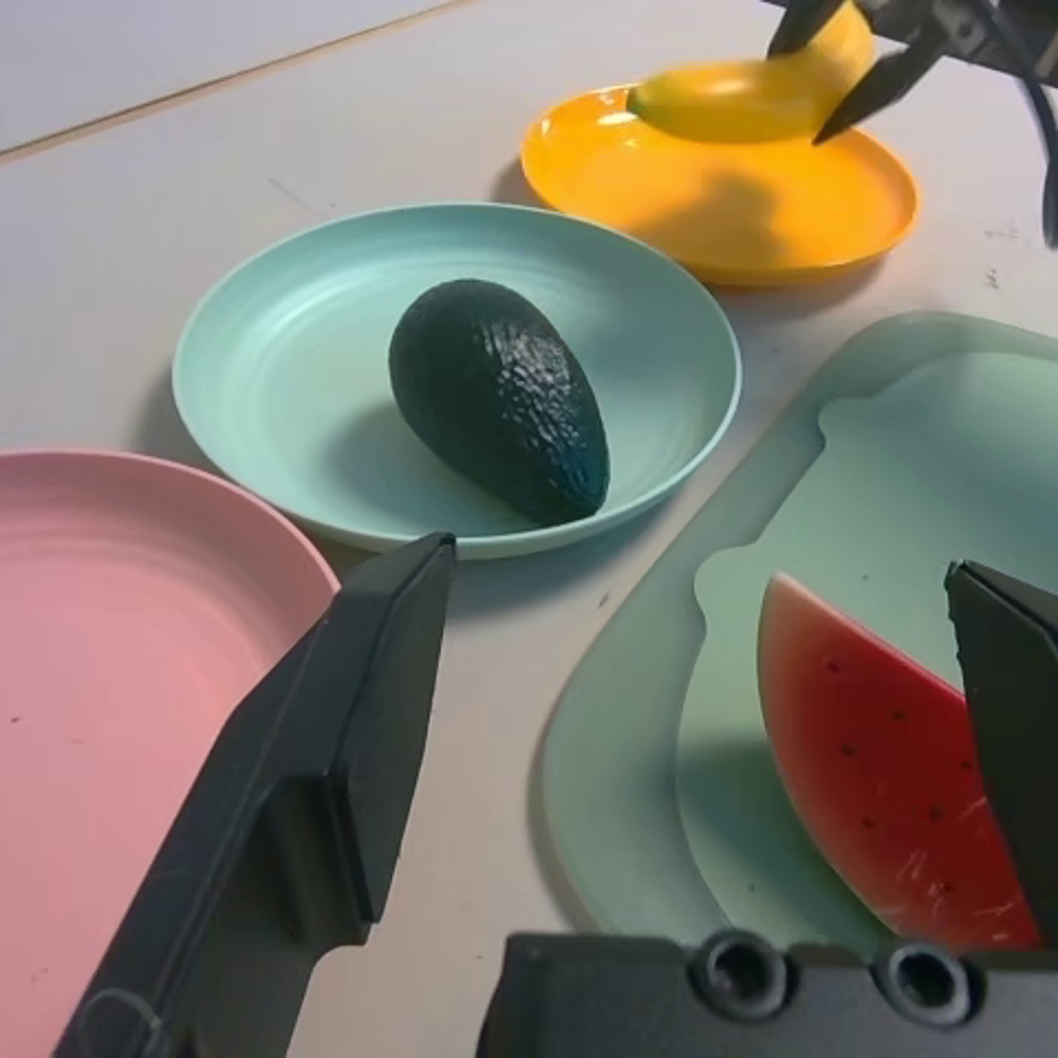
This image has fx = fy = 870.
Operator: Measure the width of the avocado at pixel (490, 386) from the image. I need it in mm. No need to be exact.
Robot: 50 mm
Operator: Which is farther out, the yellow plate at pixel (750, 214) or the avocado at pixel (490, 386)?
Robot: the yellow plate
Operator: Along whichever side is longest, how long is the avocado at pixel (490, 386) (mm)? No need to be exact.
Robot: 83 mm
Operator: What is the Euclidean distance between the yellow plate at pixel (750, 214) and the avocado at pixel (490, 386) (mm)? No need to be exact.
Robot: 229 mm
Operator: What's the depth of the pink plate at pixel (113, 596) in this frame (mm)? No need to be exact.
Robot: 226 mm
